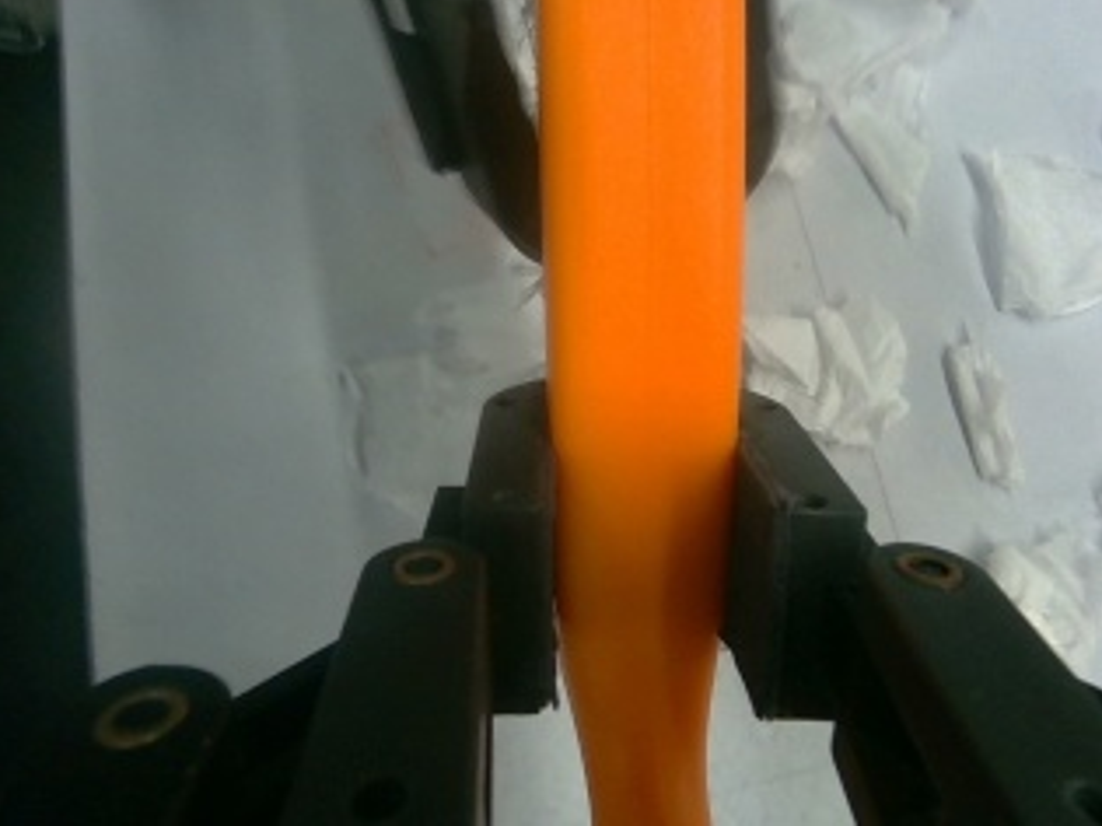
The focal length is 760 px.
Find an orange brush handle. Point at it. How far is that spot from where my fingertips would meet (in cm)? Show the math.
Where the fingertips would meet: pixel (622, 449), depth ≈ 11.2 cm
Orange brush handle: pixel (641, 43), depth ≈ 7.7 cm
Ahead = object depth - fingertip depth = 7.7 - 11.2 = -3.5 cm
Right of the fingertips ≈ -0.1 cm
Down from the fingertips ≈ -4.3 cm
Total distance = sqrt(ahead^2 + right^2 + down^2) = sqrt((-3.5)^2 + (-0.1)^2 + (-4.3)^2) = 5.5 cm
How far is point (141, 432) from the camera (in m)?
0.190
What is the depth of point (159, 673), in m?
0.062
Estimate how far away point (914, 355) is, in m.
0.215
